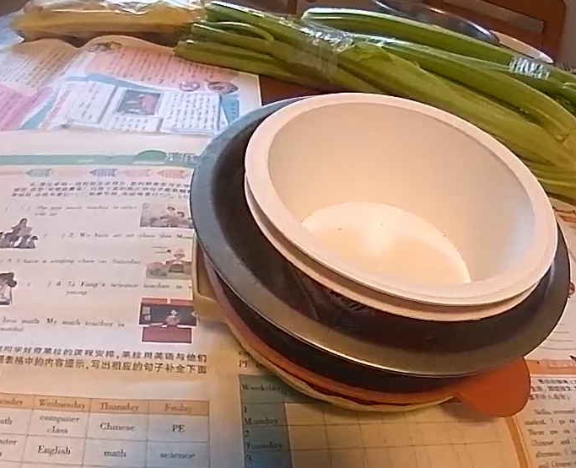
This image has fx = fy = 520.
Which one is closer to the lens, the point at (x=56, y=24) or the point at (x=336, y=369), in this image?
The point at (x=336, y=369).
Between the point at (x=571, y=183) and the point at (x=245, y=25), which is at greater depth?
The farther one is the point at (x=245, y=25).
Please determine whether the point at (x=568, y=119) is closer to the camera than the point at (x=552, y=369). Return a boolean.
False
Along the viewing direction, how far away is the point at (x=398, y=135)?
215 millimetres from the camera.
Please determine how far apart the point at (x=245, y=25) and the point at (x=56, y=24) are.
Roughly 193 millimetres in a straight line.
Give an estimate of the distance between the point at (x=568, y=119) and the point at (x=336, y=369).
Straight line: 346 millimetres.
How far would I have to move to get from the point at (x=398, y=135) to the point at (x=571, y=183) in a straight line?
Roughly 254 millimetres.
